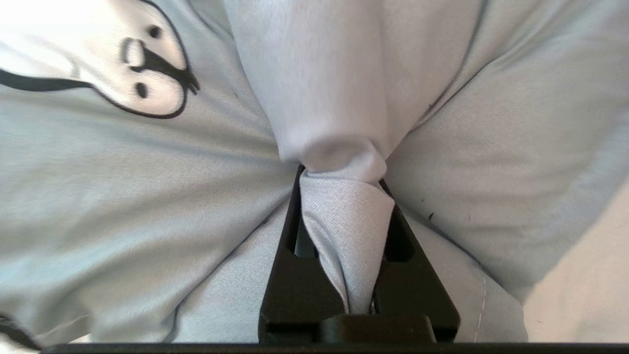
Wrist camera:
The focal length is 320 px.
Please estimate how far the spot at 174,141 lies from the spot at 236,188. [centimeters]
3.5 cm
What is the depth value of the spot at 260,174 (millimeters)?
135 mm
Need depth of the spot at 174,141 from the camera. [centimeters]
13.8 cm
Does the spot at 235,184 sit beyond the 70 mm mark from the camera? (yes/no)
Yes
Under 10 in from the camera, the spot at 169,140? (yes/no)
Yes
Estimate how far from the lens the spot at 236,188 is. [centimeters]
13.5 cm
